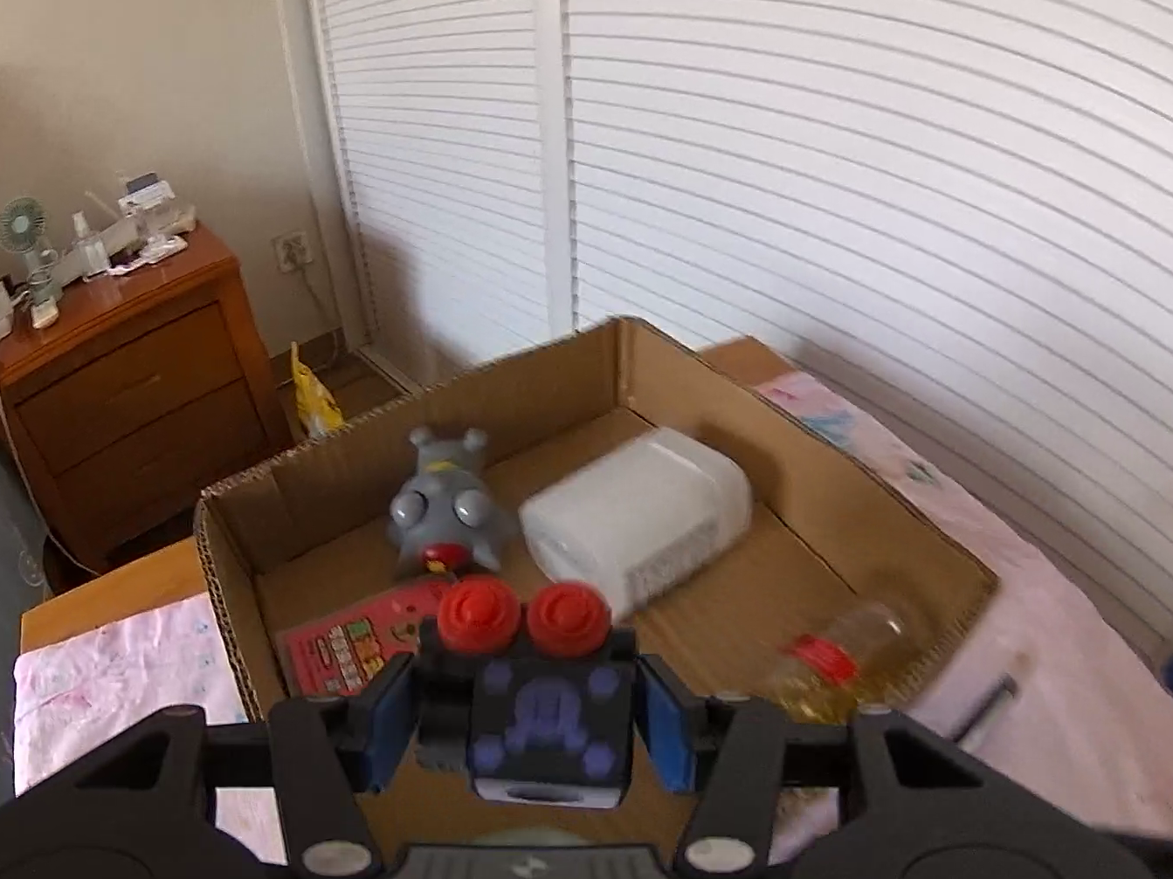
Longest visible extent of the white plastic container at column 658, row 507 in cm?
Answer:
approximately 9.6 cm
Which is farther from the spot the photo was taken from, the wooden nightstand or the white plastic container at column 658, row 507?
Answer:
the wooden nightstand
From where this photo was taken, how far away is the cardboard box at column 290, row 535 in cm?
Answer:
approximately 31.2 cm
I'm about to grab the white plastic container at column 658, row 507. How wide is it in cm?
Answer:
approximately 6.5 cm
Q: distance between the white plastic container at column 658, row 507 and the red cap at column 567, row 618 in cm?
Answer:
approximately 13.8 cm
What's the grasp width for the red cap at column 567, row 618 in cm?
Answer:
approximately 1.8 cm
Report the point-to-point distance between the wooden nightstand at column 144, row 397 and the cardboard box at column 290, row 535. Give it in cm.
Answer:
approximately 79.9 cm
